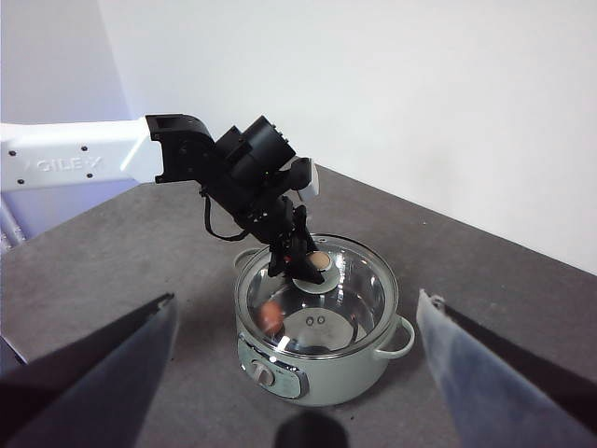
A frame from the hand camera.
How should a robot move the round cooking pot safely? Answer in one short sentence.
Hold it by both side handles and keep it level.
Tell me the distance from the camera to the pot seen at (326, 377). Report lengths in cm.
Somewhere near 55.0 cm.
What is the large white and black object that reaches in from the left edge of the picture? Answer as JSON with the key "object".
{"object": "robot arm"}
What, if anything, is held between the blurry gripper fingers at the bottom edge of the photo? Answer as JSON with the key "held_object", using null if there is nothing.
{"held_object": null}
